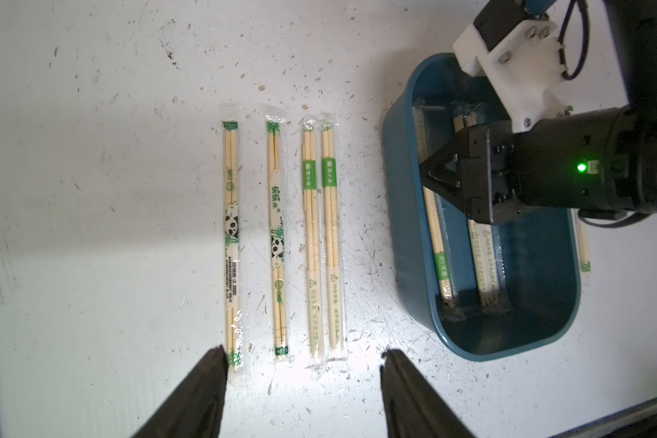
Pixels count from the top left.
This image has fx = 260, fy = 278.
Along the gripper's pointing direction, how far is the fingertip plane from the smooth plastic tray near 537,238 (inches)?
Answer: 6.6
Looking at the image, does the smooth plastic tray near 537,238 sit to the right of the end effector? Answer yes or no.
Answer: yes
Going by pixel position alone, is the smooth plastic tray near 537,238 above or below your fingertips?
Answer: above
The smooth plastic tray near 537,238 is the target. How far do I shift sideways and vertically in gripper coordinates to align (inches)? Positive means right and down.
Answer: (9.4, 2.1)
